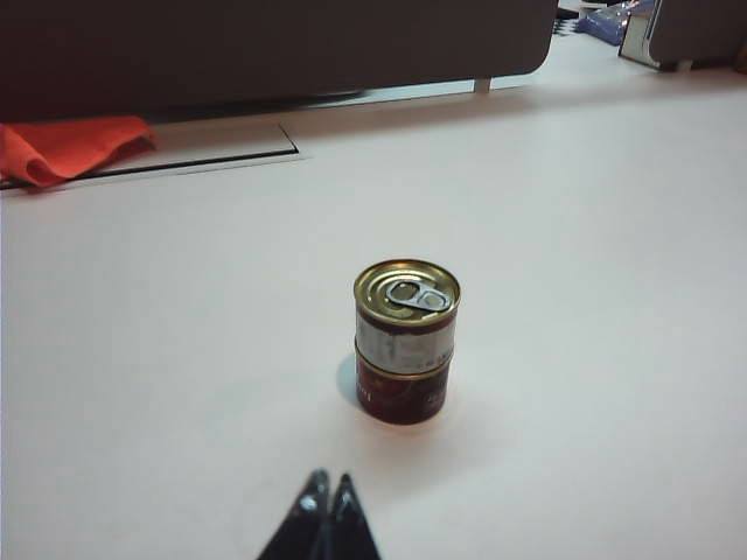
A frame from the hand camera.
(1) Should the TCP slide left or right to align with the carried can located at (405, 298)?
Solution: Right, judging by the image.
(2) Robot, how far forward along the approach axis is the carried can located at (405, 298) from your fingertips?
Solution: Estimated 15.9 cm.
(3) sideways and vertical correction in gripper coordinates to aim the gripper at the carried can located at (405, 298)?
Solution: The gripper should go 1.9 cm to the right and 5.4 cm down.
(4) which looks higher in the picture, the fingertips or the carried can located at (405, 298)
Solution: In the picture, the carried can located at (405, 298) appears higher than the fingertips.
